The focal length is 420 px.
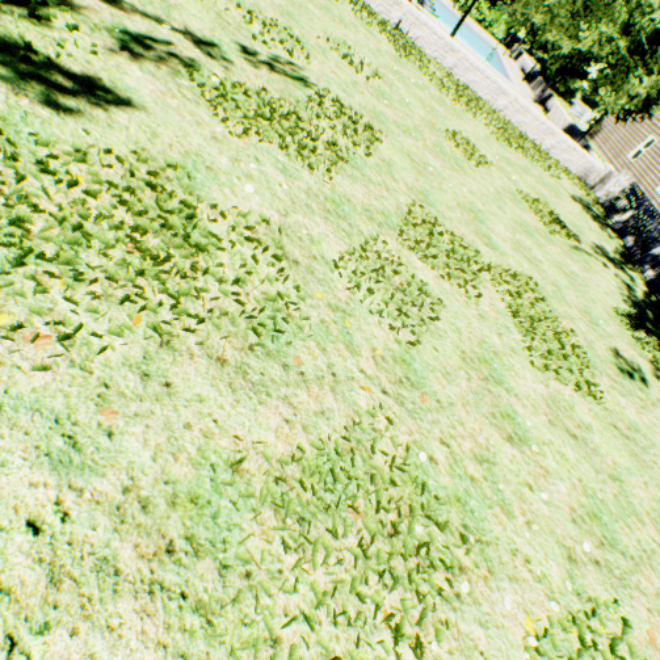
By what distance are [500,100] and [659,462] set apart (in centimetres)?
1453

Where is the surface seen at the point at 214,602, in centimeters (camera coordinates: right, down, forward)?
(-61, 145, 227)

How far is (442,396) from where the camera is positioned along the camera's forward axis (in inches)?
167

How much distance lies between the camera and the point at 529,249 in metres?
8.36

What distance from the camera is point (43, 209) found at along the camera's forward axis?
3.13 metres

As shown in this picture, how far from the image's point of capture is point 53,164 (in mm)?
3406

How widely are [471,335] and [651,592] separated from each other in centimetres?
313

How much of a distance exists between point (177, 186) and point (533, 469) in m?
4.54

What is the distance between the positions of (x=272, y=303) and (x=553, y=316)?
522 cm

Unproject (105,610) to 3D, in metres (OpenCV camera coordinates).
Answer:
(-1.06, 1.32, 2.04)

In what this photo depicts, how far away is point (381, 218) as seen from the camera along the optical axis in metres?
5.80

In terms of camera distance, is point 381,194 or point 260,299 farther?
point 381,194

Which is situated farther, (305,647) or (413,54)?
(413,54)

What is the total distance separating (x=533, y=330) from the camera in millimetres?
6256

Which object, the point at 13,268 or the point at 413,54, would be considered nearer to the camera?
the point at 13,268

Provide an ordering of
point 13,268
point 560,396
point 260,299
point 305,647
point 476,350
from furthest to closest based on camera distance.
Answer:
point 560,396 → point 476,350 → point 260,299 → point 13,268 → point 305,647

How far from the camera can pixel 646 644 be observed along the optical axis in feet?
12.2

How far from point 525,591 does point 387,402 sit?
1.83 meters

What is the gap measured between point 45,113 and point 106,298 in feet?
6.64

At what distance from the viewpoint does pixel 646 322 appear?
9.77 meters

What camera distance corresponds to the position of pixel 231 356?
10.6 ft

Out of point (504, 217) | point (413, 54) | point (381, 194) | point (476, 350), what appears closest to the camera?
point (476, 350)

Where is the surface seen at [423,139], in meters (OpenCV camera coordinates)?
(2.02, -4.10, 8.92)
